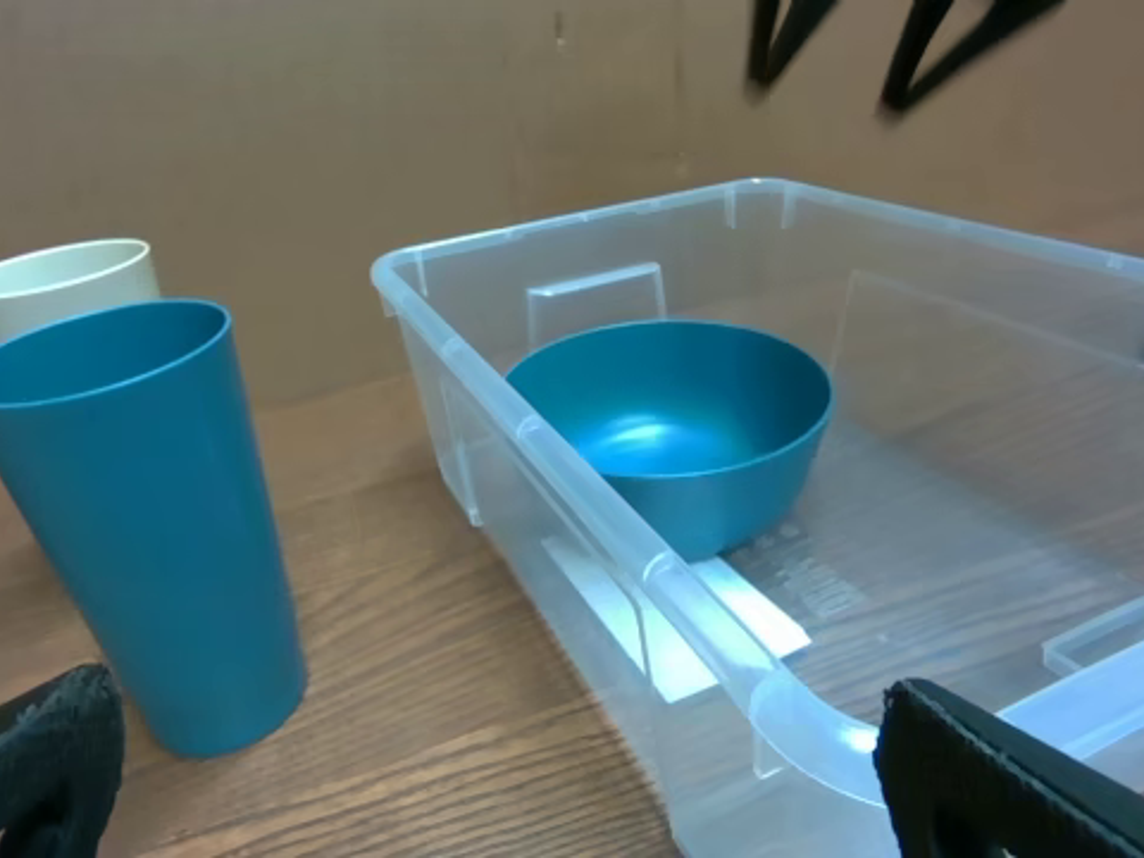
What is the true length of the dark blue tall cup seen at <103, 403>, not its size in pixels?
A: 0.080 metres B: 0.053 metres C: 0.119 metres D: 0.178 metres
Answer: D: 0.178 metres
Tell me if the dark blue tall cup seen at <103, 403> would slide into a 0.15 metres opening without touching the sides.
A: No B: Yes
Answer: B: Yes
